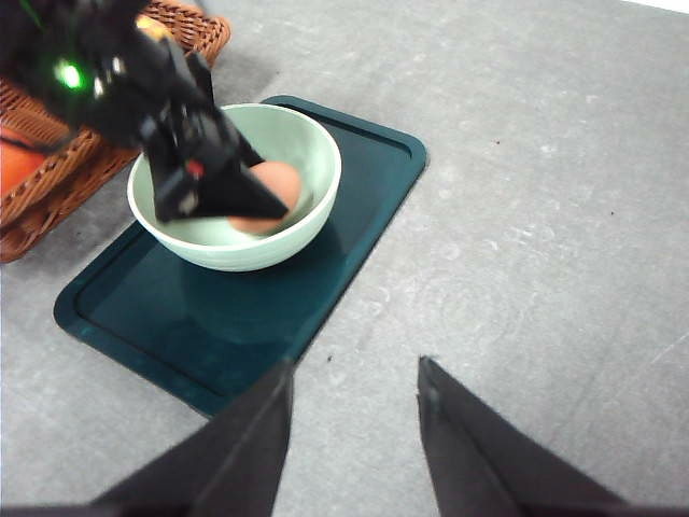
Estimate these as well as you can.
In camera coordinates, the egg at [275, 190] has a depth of 31.3 centimetres.
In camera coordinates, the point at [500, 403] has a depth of 28.3 centimetres.
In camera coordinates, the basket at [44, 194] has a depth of 31.4 centimetres.
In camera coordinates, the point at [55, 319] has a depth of 30.9 centimetres.
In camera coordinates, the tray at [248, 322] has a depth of 31.2 centimetres.
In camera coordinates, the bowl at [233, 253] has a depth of 27.9 centimetres.
